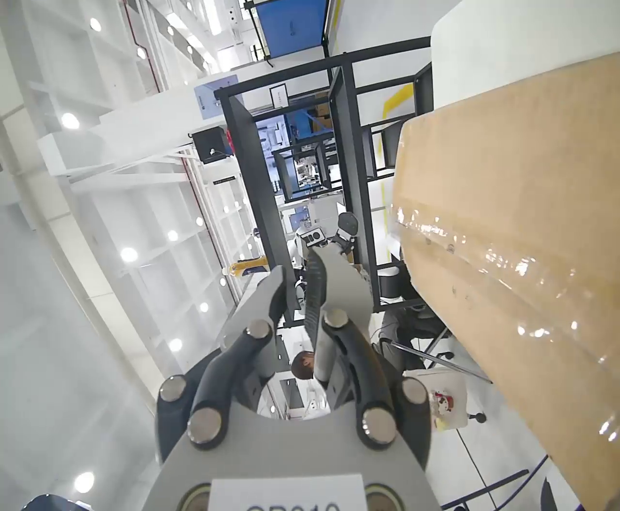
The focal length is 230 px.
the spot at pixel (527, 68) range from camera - 25.0 cm
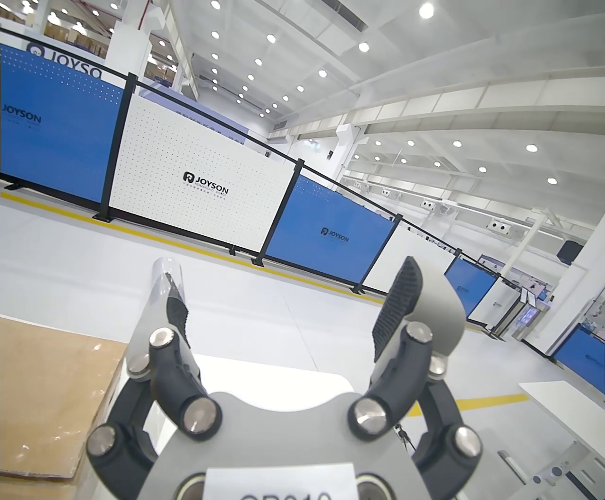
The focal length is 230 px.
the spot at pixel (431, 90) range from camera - 493.1 cm
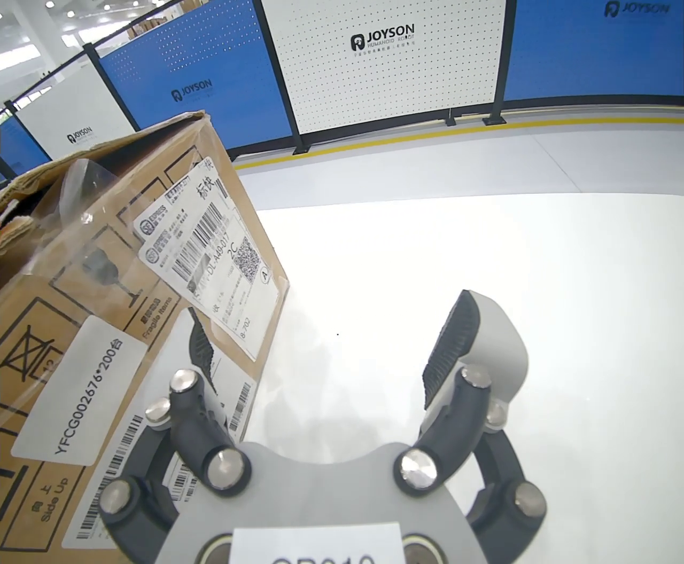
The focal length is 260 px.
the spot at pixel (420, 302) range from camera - 22.5 cm
